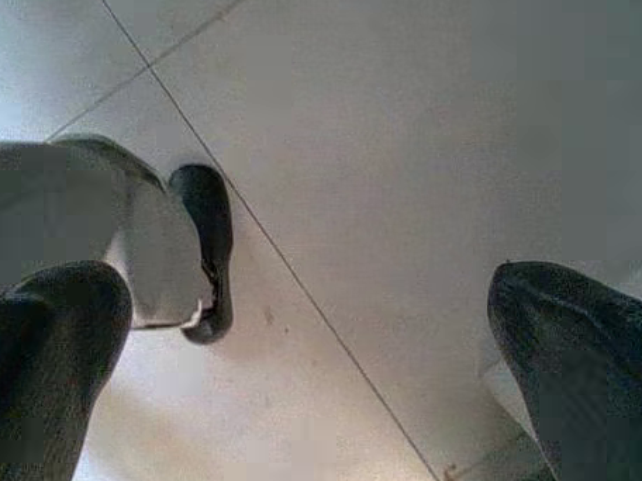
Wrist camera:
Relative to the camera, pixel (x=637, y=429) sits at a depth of 2.6 inches.
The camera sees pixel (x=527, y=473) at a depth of 25.8 inches.
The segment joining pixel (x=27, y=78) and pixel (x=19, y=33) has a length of 1.8 inches.
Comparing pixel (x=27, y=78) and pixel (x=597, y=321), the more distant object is pixel (x=27, y=78).
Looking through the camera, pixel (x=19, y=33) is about 22.1 inches away.
